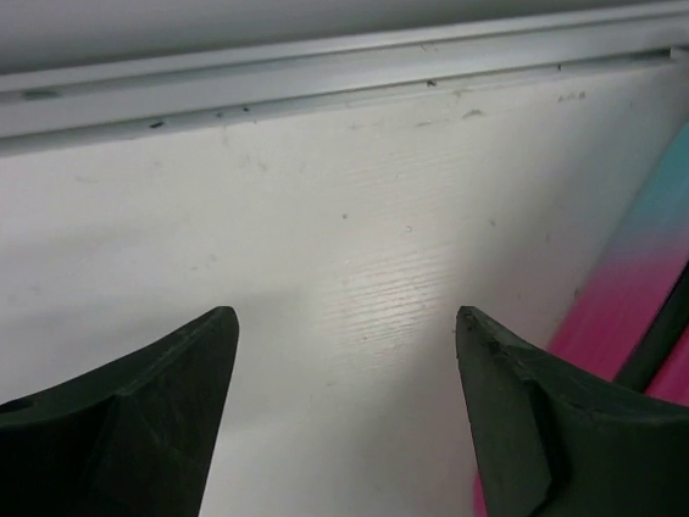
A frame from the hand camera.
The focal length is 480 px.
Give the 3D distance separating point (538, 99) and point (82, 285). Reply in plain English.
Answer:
Roughly 33.1 centimeters.
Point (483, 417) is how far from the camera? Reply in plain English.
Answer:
It's about 11.3 centimeters away.
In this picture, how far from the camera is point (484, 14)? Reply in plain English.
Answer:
Looks like 37.6 centimeters.
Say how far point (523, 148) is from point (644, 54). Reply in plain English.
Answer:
Somewhere around 15.2 centimeters.
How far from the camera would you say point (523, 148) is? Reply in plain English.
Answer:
I'd say 33.8 centimeters.
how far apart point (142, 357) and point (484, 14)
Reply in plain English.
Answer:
I'd say 38.2 centimeters.
